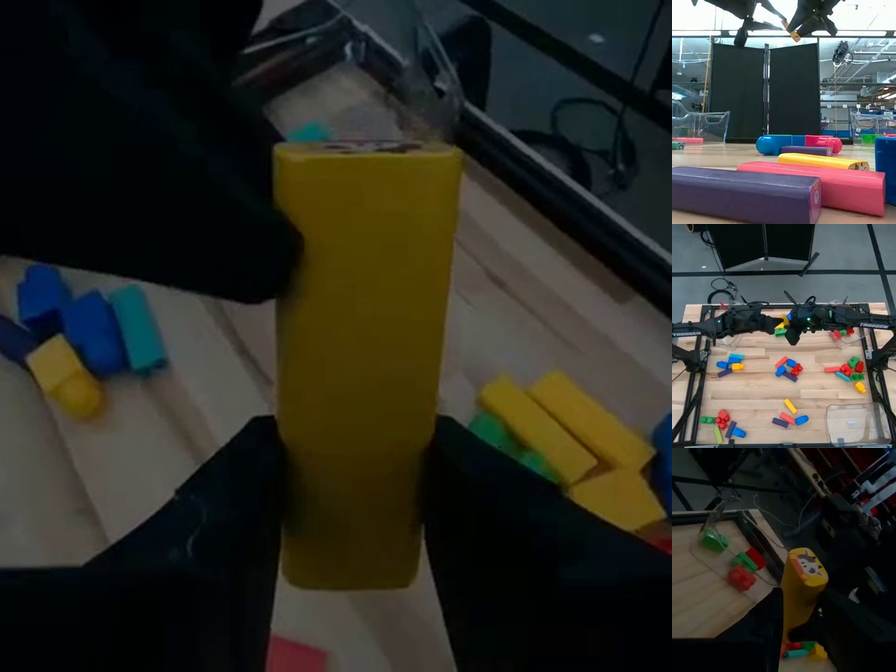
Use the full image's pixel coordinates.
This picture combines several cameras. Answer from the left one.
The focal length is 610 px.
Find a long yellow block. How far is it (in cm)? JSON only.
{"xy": [366, 336], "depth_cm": 8.5}
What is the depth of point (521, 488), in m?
0.077
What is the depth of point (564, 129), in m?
1.630
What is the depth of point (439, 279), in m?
0.082
